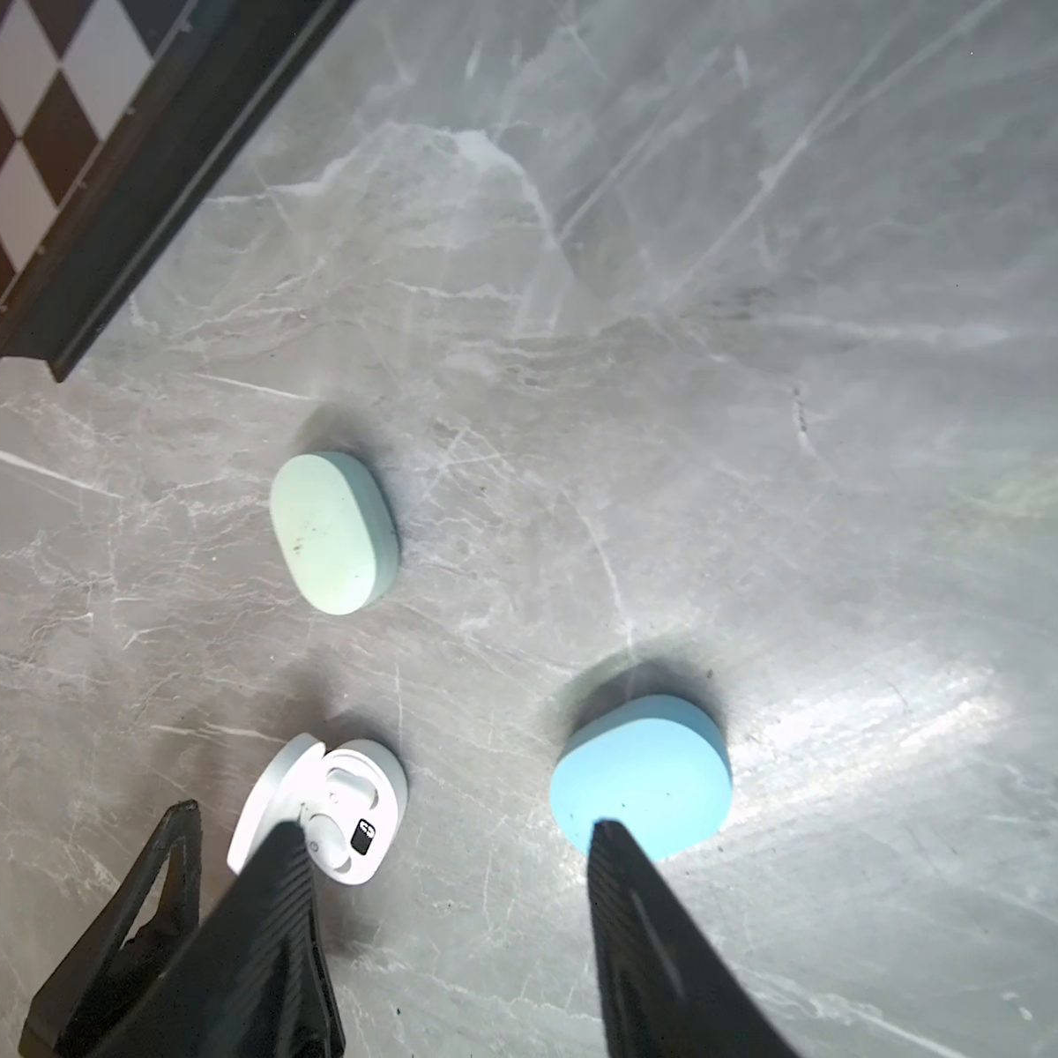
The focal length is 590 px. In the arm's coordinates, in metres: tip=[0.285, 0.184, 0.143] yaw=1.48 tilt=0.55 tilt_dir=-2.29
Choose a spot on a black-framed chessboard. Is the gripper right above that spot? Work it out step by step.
Black-framed chessboard: pixel (57, 122)
Going straight down, the gripper lands at: (602, 609)
Offset right in the image ≈ -0.212 m
Offset up in the image ≈ 0.170 m
Image right, in the arm's axes = (cos(yaw), sin(yaw)) = (cos(1.48), sin(1.48)) = (0.091, 0.996)
Image up, in the arm's axes = (-sin(yaw), cos(yaw)) = (-0.996, 0.091)
Move = offset right * image right + offset up * image up = -0.212 * (0.091, 0.996) + 0.170 * (-0.996, 0.091) = (-0.189, -0.196) m
Goal = tip + move = (0.285, 0.184) + (-0.189, -0.196) = (0.096, -0.012) m
Distance to move = sqrt((-0.189)^2 + (-0.196)^2) = 0.272 m
Lined up (within 0.02 m)? 0.272 >= 0.02, so no
